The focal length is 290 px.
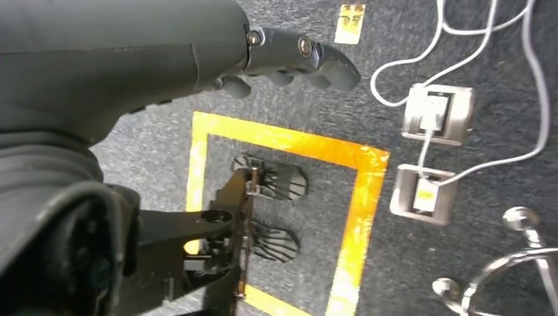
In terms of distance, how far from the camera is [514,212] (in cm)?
53.6

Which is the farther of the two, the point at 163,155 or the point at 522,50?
the point at 163,155

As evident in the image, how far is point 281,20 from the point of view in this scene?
0.680 meters

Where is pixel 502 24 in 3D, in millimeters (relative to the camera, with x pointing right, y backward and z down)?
(404, -513, -247)

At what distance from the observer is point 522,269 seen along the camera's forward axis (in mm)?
546

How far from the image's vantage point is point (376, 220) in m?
0.644

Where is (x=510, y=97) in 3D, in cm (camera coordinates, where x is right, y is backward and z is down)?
(42.6, -52.0, -11.6)

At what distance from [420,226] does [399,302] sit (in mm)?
189

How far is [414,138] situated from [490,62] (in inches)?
7.45

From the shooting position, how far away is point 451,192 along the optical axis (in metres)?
0.576

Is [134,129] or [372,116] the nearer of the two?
[372,116]

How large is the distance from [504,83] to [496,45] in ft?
0.235

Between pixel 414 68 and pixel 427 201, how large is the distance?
10.87 inches

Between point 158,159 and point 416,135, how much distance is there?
734mm

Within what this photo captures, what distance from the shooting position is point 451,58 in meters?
0.550

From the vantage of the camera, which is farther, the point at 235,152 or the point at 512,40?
the point at 235,152

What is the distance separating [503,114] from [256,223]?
594mm

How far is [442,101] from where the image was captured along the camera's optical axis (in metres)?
0.559

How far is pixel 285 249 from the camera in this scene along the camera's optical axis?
74.1 centimetres

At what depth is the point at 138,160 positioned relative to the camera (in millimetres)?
937

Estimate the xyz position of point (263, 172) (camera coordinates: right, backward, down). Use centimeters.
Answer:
(-4.2, -73.0, 3.3)
